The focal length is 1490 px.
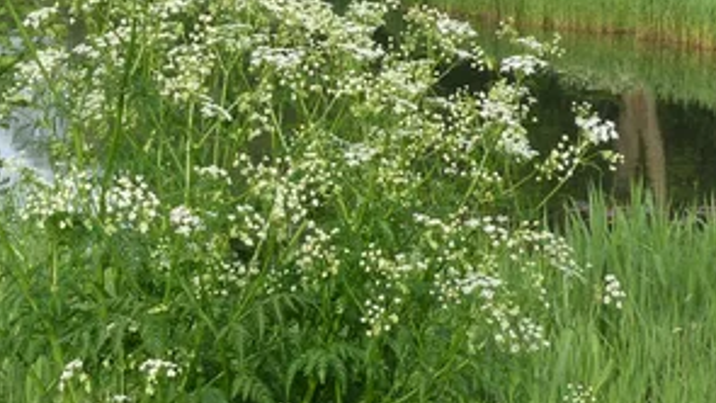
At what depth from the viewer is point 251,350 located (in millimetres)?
4069

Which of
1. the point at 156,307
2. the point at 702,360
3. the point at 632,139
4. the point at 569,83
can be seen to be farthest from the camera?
the point at 569,83

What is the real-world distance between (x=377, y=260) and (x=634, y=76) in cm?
2035

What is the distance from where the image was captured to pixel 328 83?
5.09 m

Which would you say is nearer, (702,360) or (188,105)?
(188,105)

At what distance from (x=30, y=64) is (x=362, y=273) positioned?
1.33m

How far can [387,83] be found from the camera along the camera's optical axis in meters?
4.54

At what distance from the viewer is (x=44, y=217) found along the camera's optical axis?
4.00 m

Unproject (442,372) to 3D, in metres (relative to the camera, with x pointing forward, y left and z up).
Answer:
(4.02, -0.22, -0.45)

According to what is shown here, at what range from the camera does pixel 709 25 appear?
83.2ft

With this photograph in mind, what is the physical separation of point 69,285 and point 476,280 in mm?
1121

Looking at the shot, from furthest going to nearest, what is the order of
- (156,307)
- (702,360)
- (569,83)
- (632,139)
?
(569,83) → (632,139) → (702,360) → (156,307)

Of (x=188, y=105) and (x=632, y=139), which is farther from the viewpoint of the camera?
(x=632, y=139)

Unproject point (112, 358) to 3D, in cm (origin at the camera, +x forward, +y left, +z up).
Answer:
(419, 69, -44)

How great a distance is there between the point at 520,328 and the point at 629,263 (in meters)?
4.50

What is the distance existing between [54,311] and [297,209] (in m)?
0.72

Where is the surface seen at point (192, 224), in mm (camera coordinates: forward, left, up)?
(3938, 437, -62)

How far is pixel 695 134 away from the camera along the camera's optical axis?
19147mm

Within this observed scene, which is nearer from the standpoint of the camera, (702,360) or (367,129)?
(367,129)

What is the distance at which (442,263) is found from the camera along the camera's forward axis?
438 centimetres

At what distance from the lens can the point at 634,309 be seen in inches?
316

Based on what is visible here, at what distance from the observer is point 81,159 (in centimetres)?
429

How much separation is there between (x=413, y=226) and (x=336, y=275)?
0.45m
